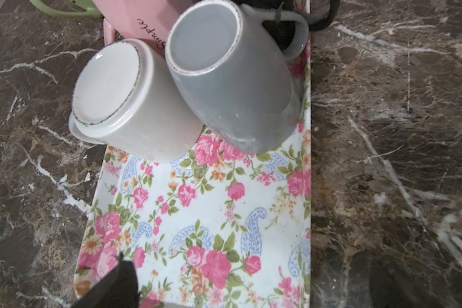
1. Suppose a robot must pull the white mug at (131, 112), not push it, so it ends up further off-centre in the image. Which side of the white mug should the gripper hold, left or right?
left
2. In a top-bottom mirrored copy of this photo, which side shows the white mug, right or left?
left
